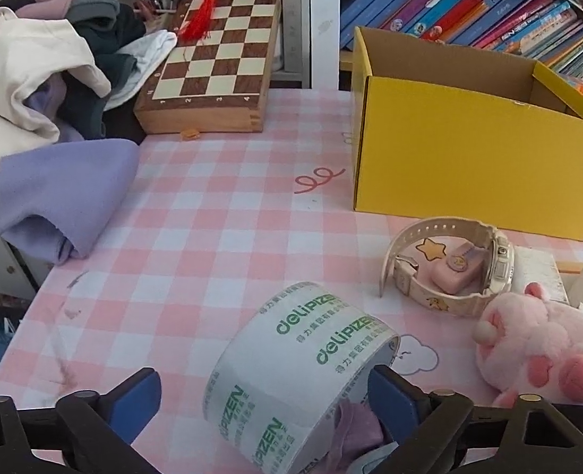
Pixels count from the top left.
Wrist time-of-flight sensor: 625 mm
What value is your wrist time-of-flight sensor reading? 625 mm
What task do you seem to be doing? Probably picking up items from a table
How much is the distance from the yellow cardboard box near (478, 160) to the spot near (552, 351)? 17.2 centimetres.
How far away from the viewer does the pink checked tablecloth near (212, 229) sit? 31.0 centimetres.
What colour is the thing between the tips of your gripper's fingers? Greyish purple
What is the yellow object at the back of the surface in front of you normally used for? It is a box, used for holding or storing things.
